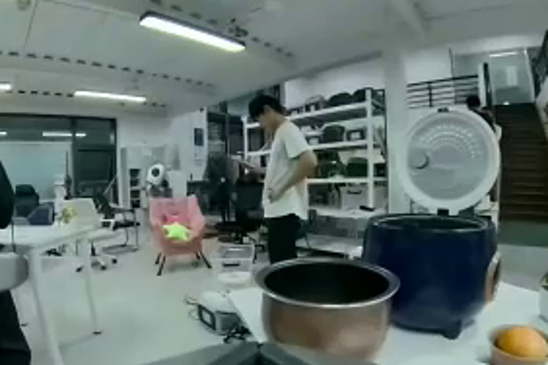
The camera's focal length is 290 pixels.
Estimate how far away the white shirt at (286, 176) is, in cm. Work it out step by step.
Real size ≈ 57.2 cm
Edges: (284, 213), (289, 122)
Size in pixels = √((289 - 284)² + (213 - 122)²) = 91 px
Distance from the camera = focal length × real size / size in pixels = 290 × 57.2 / 91 = 182.3 cm
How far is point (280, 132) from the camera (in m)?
1.819
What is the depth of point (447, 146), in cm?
66.2
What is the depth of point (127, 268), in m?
3.320
